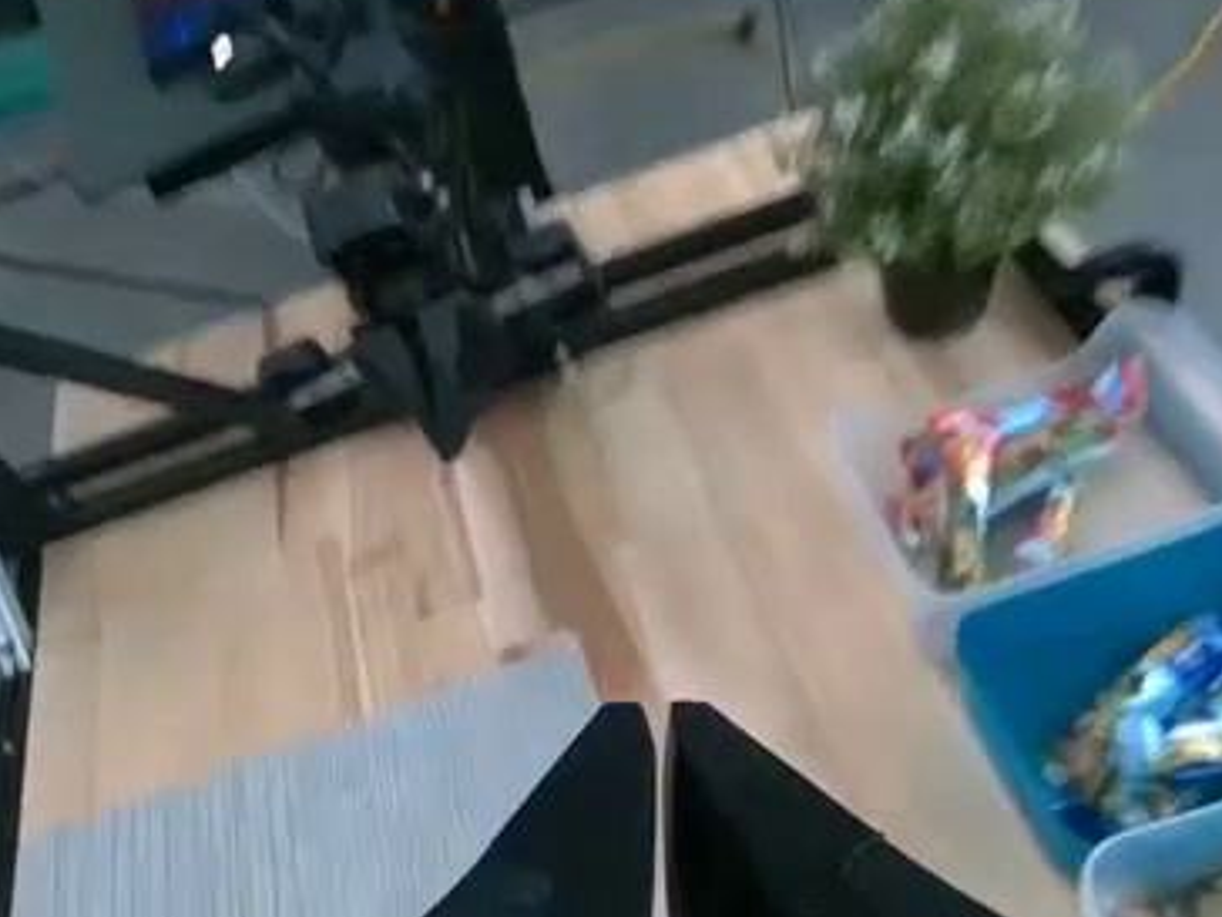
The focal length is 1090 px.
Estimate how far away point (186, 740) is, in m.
0.679
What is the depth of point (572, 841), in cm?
7.4
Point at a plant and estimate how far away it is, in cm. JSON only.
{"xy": [975, 119], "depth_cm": 55.5}
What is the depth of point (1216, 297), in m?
1.686
